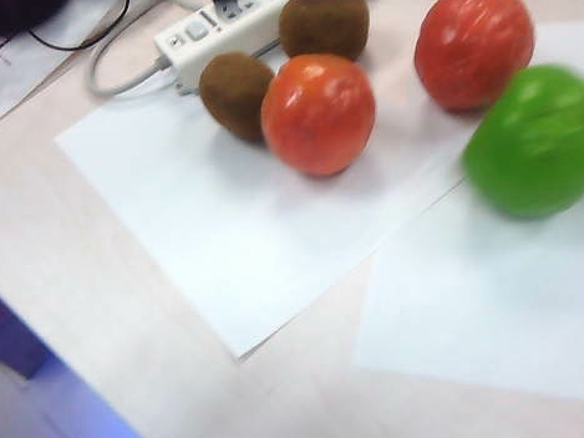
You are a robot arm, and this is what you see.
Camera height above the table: 305 mm.
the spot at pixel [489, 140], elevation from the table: 50 mm.
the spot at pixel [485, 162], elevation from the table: 38 mm.
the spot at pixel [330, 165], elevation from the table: 26 mm.
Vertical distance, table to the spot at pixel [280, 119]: 60 mm.
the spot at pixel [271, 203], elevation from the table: 0 mm.
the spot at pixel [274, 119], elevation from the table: 59 mm.
